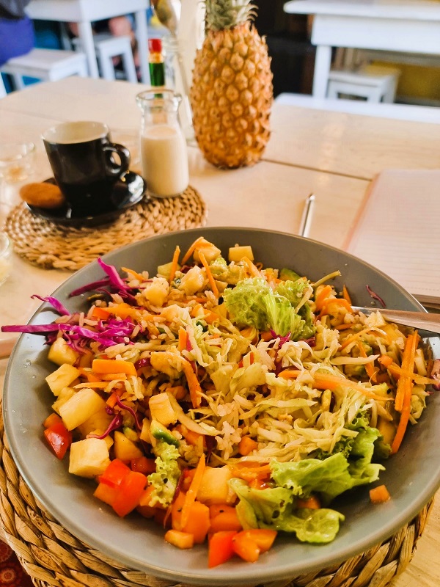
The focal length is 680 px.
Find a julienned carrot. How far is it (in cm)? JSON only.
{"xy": [405, 369], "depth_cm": 43.8}
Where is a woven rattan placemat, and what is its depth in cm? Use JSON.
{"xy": [103, 237], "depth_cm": 60.5}
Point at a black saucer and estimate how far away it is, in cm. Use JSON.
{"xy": [119, 199], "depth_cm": 63.1}
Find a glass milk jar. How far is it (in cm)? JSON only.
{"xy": [162, 143], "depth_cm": 64.4}
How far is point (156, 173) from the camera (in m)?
0.656
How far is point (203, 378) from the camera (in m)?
0.457
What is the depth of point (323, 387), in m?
0.441
